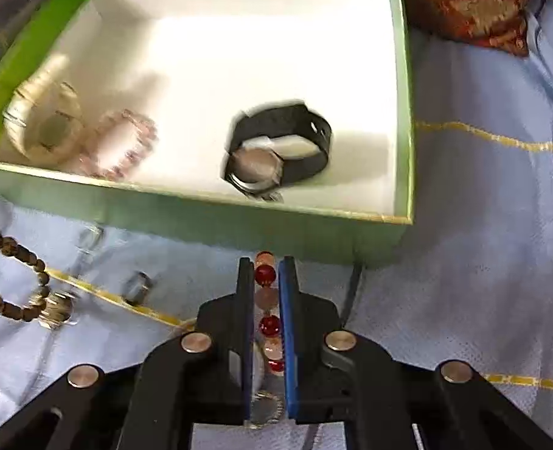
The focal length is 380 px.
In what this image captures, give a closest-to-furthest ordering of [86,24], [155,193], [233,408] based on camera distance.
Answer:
1. [233,408]
2. [155,193]
3. [86,24]

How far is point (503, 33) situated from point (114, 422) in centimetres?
30.5

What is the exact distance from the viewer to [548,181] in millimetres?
180

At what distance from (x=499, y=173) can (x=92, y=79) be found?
0.965 ft

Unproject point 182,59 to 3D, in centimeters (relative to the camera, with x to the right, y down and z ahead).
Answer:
(-6.9, -11.9, 24.8)

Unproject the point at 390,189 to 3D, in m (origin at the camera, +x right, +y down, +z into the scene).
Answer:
(0.061, -0.018, 0.193)

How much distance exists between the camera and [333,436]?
0.494ft

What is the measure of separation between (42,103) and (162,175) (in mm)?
96

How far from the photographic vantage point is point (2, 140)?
201 millimetres

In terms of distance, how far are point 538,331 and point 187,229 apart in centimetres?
18.5

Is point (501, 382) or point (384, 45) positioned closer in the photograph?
point (501, 382)

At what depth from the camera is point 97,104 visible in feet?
0.788

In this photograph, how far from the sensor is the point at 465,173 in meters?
0.193

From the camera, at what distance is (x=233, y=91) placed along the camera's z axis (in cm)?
23.0

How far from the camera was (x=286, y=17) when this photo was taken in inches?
9.80

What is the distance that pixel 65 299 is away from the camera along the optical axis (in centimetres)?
18.6

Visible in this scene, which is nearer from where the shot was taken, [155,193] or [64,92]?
[155,193]

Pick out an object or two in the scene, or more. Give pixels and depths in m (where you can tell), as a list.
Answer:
- brown bead bracelet (13, 283)
- small ring (138, 286)
- cream watch (44, 125): 0.216 m
- blue cloth (518, 265): 0.167 m
- black watch (281, 155): 0.207 m
- green box (177, 204): 0.145 m
